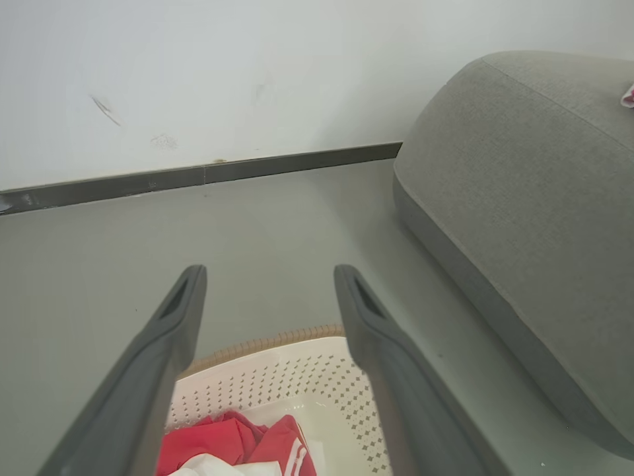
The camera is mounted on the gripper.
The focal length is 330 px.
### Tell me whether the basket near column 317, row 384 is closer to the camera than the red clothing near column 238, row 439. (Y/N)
N

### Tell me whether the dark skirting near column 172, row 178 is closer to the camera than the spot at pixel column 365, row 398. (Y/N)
N

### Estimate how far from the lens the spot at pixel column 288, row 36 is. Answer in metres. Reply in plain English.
The z-distance from the camera to the spot at pixel column 288, row 36 is 0.52m.

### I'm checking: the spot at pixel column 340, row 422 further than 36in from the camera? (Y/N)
N

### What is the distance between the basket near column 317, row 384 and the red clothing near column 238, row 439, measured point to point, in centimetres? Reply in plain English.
The actual distance between the basket near column 317, row 384 and the red clothing near column 238, row 439 is close to 11cm.

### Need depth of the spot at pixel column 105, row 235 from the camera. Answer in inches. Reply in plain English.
The estimated depth of the spot at pixel column 105, row 235 from the camera is 20in.

